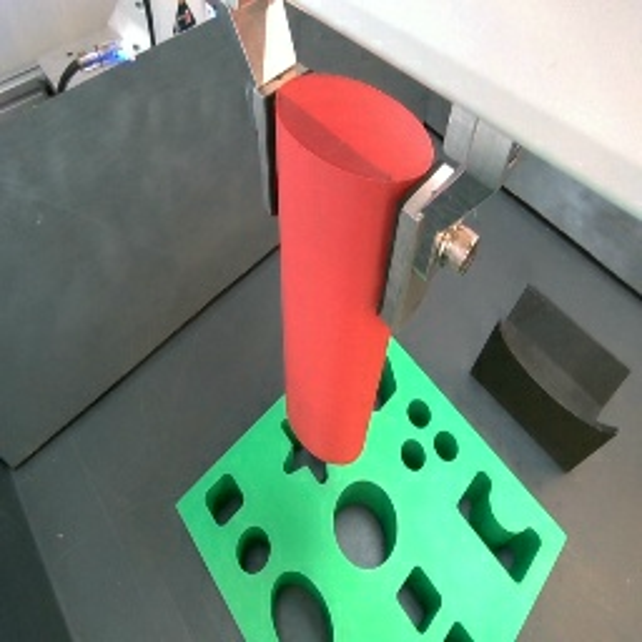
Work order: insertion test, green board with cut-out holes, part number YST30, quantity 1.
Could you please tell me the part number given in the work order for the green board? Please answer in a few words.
YST30
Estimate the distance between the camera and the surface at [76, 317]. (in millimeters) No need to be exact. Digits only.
383
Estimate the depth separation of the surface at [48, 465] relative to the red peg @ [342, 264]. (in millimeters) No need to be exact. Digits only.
242
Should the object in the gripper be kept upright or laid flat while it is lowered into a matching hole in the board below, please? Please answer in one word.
Upright
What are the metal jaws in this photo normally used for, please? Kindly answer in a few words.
Gripping and holding objects
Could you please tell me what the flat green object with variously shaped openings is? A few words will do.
A shape-sorting peg board
